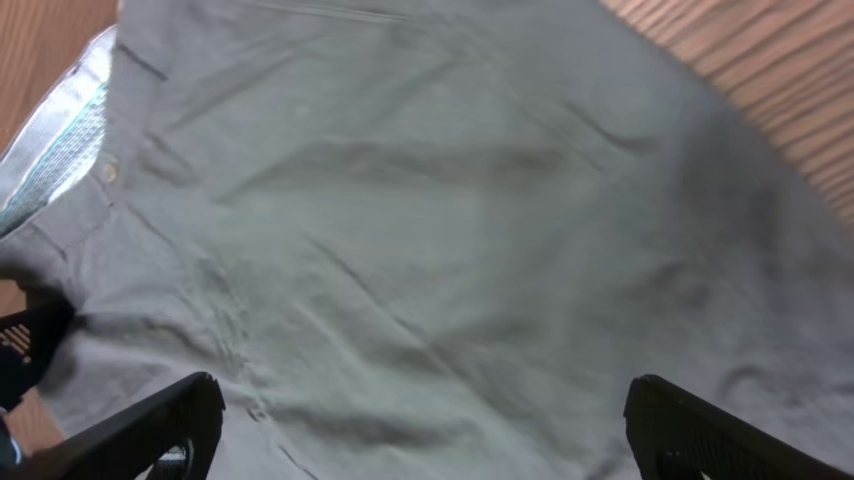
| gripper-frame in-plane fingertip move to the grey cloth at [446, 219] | Right: 0.012 m; down: 0.024 m |
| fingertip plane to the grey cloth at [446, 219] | 0.163 m |
